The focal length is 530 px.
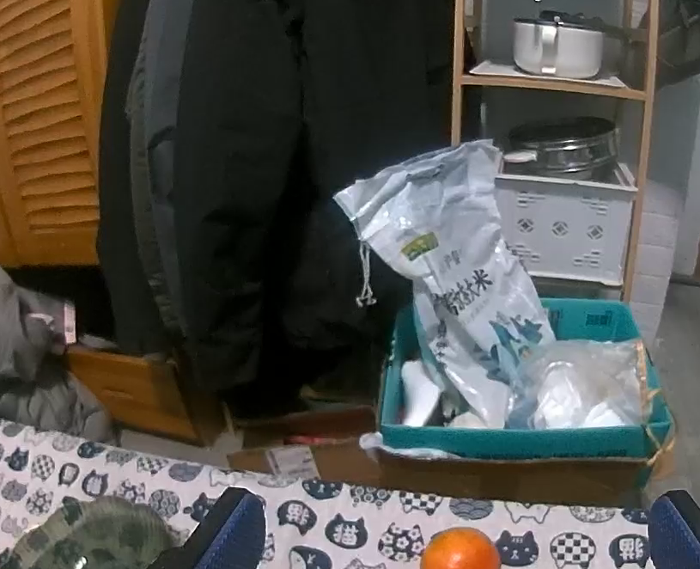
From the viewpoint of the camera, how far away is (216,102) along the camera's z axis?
62.4 cm

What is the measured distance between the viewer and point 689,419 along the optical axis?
3.271ft

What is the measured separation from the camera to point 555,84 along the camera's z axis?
0.71 metres

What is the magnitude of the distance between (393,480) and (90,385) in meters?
0.79

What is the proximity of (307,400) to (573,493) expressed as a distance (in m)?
0.57

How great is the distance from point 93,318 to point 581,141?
1.09 meters

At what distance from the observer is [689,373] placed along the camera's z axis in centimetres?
113.3

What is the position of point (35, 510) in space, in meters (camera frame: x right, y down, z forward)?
(-0.390, 0.243, 0.511)

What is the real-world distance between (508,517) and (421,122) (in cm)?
56.6

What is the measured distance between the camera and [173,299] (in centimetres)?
76.1

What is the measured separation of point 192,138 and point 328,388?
574 millimetres

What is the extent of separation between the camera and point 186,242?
0.67 m

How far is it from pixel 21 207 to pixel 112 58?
1.358 ft

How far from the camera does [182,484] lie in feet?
1.69

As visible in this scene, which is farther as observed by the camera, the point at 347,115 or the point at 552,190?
the point at 552,190

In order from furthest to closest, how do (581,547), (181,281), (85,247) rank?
(85,247), (181,281), (581,547)

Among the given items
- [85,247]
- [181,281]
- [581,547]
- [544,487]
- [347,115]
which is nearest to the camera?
[581,547]

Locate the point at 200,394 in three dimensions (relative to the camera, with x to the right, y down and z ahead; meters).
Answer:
(-0.313, 0.214, 1.048)

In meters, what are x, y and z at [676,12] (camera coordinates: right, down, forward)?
(0.476, -0.453, 0.640)

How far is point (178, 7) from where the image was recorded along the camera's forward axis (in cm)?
62.6

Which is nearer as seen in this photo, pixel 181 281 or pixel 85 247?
pixel 181 281

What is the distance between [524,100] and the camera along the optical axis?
0.96 m

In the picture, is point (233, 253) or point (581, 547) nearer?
point (581, 547)
